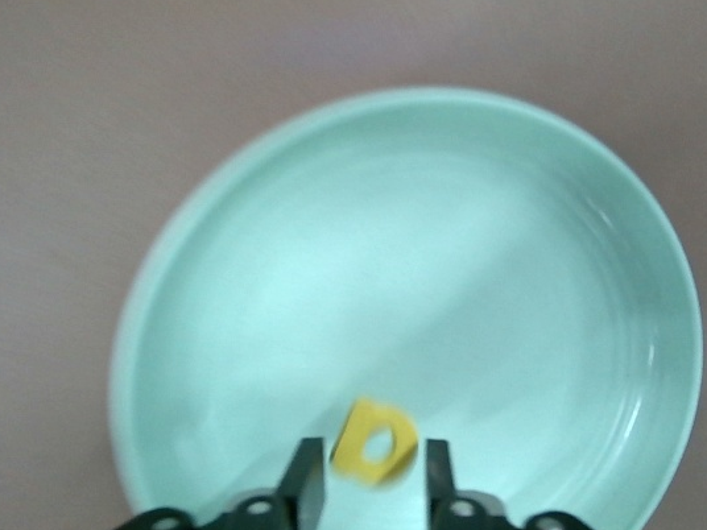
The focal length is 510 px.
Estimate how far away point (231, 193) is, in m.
0.151
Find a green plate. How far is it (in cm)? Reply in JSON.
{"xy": [421, 259], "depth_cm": 18.2}
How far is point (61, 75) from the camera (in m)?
0.156
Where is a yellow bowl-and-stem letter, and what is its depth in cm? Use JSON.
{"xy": [375, 443], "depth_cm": 17.6}
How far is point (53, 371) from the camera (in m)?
0.170
